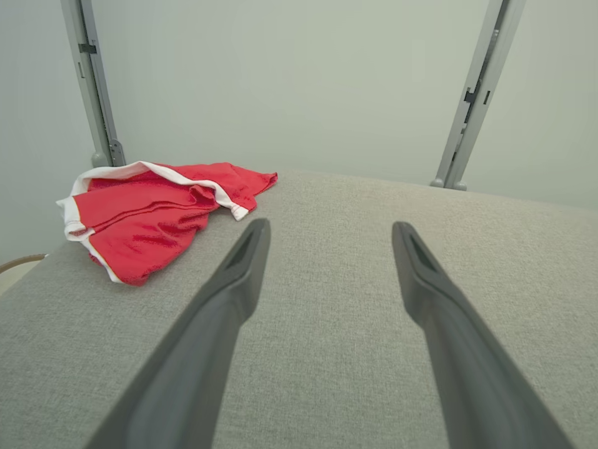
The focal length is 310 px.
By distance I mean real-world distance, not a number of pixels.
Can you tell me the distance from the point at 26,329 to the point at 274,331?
20.1 cm

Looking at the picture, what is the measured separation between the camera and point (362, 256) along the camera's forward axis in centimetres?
33.3

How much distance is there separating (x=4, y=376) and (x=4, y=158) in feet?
1.796

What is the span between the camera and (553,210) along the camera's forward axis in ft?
1.556

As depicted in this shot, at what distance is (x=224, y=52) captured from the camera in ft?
2.566

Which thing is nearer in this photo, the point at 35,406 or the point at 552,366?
the point at 35,406

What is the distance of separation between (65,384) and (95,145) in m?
0.788

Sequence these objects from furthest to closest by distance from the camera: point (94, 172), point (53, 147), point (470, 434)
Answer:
point (53, 147), point (94, 172), point (470, 434)

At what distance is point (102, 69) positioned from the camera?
2.759 feet

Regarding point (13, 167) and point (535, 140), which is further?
point (535, 140)

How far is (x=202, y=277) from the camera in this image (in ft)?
0.986

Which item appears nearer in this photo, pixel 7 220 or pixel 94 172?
pixel 94 172

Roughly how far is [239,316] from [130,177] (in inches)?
14.13

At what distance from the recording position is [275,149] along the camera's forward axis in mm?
904

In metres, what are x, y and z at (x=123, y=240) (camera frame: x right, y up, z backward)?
(-0.160, -0.014, -0.288)

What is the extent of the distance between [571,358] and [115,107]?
1.112 meters

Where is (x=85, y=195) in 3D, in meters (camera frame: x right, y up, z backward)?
(-0.230, 0.032, -0.338)

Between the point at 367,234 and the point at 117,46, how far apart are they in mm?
865

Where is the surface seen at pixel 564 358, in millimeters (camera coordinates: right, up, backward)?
(227, -115, -240)

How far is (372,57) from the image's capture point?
74.0 centimetres

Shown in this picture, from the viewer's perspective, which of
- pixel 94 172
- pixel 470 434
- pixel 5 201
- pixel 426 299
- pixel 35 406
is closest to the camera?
pixel 470 434

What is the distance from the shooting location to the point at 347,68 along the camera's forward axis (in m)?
0.762

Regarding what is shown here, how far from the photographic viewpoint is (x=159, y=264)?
29.2cm
